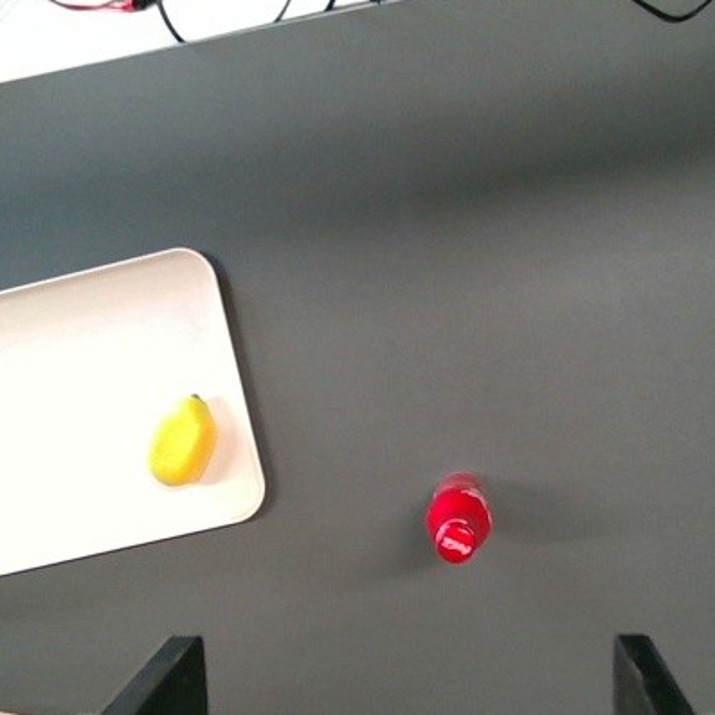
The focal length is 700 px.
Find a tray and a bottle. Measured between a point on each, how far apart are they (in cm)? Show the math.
Tray: at (15, 404), depth ≈ 66.7 cm
Bottle: at (460, 521), depth ≈ 49.8 cm
Difference across the image ≈ 43.6 cm
Depth difference = 66.7 - 49.8 = 16.9 cm
Total distance = sqrt(difference across the image^2 + depth difference^2) = sqrt(43.6^2 + 16.9^2) = 46.8 cm
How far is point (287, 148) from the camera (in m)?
0.659
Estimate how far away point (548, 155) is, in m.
0.655
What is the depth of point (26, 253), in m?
0.665
